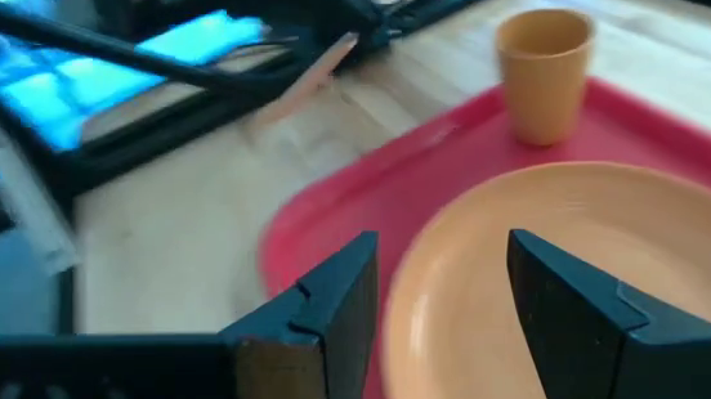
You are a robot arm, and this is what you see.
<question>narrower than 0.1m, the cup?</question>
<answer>Yes.</answer>
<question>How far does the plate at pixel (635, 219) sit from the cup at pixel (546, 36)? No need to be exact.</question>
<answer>0.17m.</answer>
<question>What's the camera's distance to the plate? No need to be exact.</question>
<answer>0.30m.</answer>
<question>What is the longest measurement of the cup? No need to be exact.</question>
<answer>0.12m.</answer>
